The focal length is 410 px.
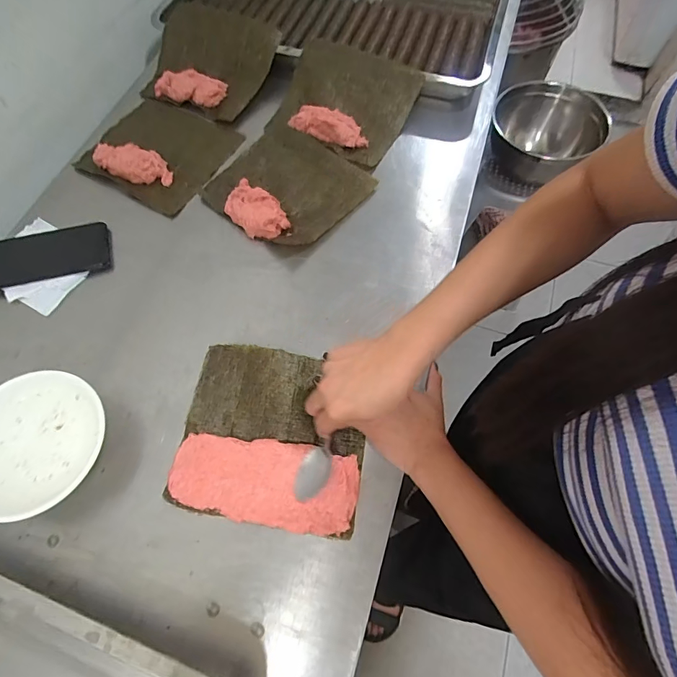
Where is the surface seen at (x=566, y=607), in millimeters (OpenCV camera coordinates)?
(145, 171, 266)

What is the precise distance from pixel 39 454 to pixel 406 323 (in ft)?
1.33

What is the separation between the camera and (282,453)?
1.420 feet

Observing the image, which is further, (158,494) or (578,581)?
(158,494)

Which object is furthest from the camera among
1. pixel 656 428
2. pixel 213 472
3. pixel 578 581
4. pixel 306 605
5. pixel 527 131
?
pixel 527 131

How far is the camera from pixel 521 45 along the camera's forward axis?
3.434ft

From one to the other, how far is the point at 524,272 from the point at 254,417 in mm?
309

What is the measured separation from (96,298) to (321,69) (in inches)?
19.24

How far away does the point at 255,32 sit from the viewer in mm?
681

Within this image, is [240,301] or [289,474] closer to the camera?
[289,474]

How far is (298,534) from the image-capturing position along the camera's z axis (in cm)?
40.8

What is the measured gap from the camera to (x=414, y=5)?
2.527 ft

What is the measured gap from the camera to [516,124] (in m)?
1.06

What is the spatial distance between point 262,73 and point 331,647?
79.6 cm

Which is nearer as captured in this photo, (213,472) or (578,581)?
(578,581)

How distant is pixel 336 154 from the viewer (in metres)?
0.62

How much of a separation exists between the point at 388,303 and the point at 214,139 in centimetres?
39.2

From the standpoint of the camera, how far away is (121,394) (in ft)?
1.54

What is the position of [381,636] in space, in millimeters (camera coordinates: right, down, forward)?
(102, 723, 1000)

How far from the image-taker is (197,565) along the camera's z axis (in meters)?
0.39

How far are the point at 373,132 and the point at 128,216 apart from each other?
1.284ft

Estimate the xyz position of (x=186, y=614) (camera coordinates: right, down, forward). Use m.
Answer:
(-0.141, 0.256, 0.377)

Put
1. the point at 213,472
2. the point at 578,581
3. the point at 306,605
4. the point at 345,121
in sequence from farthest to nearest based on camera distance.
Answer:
the point at 345,121, the point at 213,472, the point at 306,605, the point at 578,581
